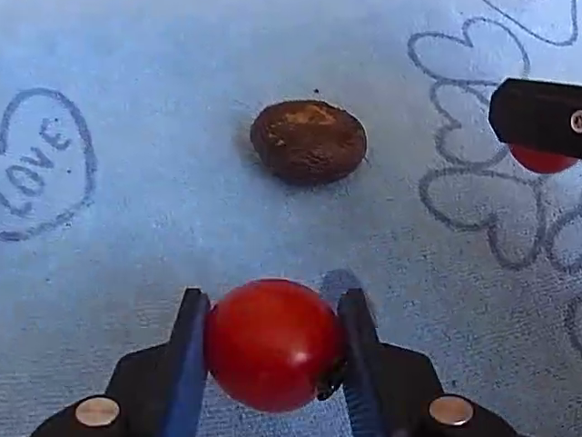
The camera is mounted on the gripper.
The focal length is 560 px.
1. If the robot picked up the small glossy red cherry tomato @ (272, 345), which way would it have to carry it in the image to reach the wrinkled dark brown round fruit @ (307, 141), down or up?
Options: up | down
up
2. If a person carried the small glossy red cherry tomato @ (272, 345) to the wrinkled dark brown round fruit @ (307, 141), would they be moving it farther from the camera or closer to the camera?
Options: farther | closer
farther
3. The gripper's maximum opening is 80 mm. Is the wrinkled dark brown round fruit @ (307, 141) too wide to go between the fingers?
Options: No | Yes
No
